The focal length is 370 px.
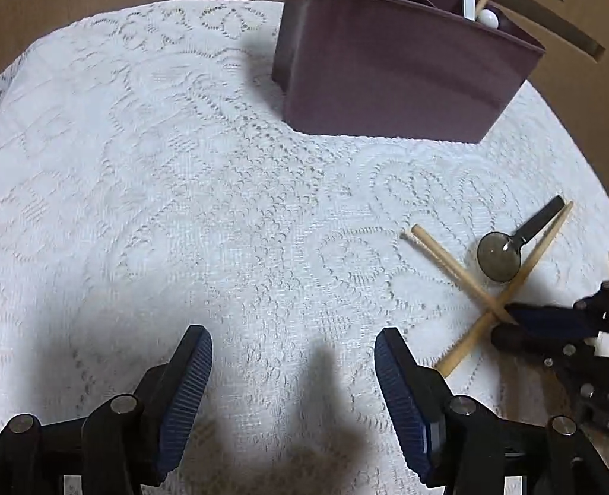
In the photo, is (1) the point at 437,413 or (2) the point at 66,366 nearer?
(1) the point at 437,413

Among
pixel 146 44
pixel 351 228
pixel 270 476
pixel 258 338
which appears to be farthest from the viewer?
pixel 146 44

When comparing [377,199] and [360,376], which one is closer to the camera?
[360,376]

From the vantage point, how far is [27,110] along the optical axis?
192 mm

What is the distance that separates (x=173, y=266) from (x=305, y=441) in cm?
10.0

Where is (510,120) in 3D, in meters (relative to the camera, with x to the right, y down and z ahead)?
(0.219, -0.131, 0.325)

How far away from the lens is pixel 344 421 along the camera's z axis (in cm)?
14.6

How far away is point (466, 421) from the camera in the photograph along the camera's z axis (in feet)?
0.237

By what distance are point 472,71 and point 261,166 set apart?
156 mm

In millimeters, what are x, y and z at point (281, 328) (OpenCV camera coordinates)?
(-10, 37, 163)

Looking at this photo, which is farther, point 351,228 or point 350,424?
point 351,228

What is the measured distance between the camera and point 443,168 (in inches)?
9.82

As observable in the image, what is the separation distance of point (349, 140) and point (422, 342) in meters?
0.140

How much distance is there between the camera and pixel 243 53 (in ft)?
0.876

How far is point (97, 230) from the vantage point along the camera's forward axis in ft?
0.538

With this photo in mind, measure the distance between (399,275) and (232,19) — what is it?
26.4 centimetres

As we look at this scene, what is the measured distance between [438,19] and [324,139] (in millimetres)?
108

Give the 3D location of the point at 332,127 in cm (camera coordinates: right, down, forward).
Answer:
(1.9, -8.0, 23.3)

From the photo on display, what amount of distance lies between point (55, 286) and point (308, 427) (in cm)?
13.3

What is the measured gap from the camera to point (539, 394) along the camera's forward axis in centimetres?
17.2

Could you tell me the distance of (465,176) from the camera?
0.828 feet

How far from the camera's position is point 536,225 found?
24.1 centimetres

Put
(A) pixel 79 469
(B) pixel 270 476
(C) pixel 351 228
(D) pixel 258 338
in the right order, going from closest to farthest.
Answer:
1. (A) pixel 79 469
2. (B) pixel 270 476
3. (D) pixel 258 338
4. (C) pixel 351 228
